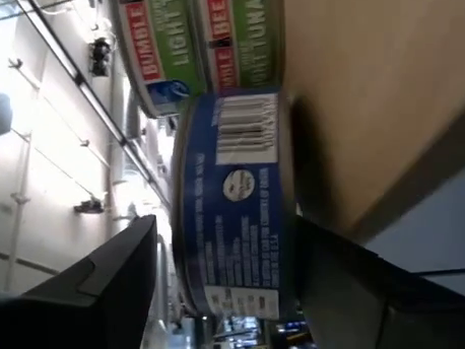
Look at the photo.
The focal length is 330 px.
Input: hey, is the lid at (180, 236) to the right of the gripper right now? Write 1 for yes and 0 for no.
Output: 0
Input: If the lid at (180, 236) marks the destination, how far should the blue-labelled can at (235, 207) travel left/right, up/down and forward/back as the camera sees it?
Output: left: 0.016 m / down: 0.009 m / forward: 0.005 m
